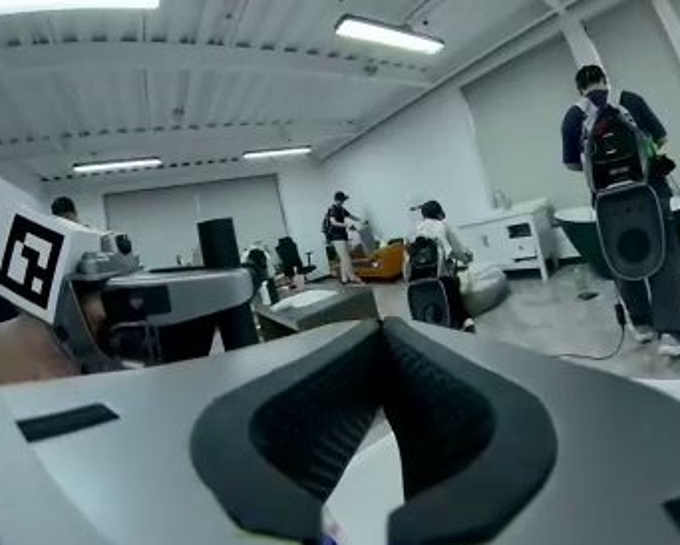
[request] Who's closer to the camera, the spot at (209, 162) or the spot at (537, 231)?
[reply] The spot at (537, 231).
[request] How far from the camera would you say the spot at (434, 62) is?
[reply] 3.04m.
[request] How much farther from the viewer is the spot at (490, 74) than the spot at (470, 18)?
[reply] 0.71m.
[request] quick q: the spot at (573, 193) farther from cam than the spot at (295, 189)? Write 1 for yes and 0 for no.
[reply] 0
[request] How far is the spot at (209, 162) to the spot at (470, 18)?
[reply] 4.30m.
